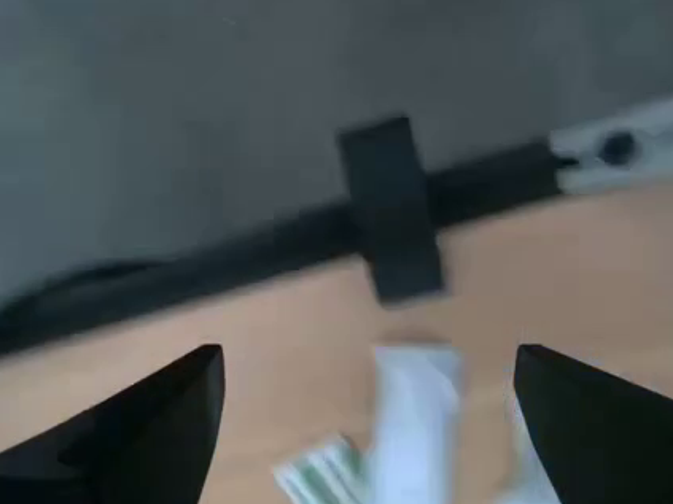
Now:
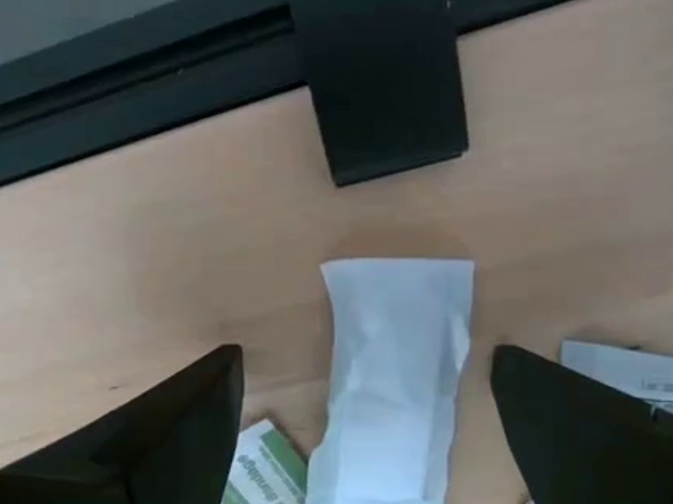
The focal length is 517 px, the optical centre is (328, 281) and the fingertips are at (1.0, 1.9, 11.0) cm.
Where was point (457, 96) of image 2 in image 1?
[437, 264]
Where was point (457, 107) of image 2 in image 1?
[438, 270]
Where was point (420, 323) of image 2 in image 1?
[427, 382]
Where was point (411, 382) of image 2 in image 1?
[423, 415]
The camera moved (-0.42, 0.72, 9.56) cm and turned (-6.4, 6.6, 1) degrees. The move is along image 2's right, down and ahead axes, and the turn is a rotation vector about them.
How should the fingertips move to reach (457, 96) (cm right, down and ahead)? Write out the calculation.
In image 1: (437, 264)
Lens distortion: small
Without the rotation = (437, 264) rotated by (6.4, -6.6, -1) degrees = (376, 205)
Disparity in y = 205 − 96 = 109 px
Pixels from centre = 205 − 281 = -76 px
Depth = (focal length × move down − pixels from centre × move ahead) / disparity = (517 × 0.72 − (-76) × 9.56) / 109 = (372.24 − (-726.56)) / 109 = 1098.8 / 109 = 10.1 cm
Right of the camera = (x − centre x) × depth / focal length = (457 − 328) × 10.1 / 517 = 2.5 cm
Down from the camera = (y − centre y) × depth / focal length = (96 − 281) × 10.1 / 517 = -3.6 cm
Offset = (right, down, depth) − fingertips = (2.5, -3.6, 10.1) − (1.0, 1.9, 11.0) = (1.5, -5.5, -0.9) cm
Is that point where the fingertips would close? no
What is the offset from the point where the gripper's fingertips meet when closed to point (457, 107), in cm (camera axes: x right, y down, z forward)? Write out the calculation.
In image 1: (438, 270)
Lens distortion: small
Without the rotation = (438, 270) rotated by (6.4, -6.6, -1) degrees = (377, 211)
Disparity in y = 211 − 107 = 104 px
Pixels from centre = 211 − 281 = -70 px
Depth = (focal length × move down − pixels from centre × move ahead) / disparity = (517 × 0.72 − (-70) × 9.56) / 104 = (372.24 − (-669.2)) / 104 = 1041.44 / 104 = 10.0 cm
Right of the camera = (x − centre x) × depth / focal length = (457 − 328) × 10.0 / 517 = 2.5 cm
Down from the camera = (y − centre y) × depth / focal length = (107 − 281) × 10.0 / 517 = -3.4 cm
Offset = (right, down, depth) − fingertips = (2.5, -3.4, 10.0) − (1.0, 1.9, 11.0) = (1.5, -5.3, -1.0) cm
Is that point where the fingertips would close? no
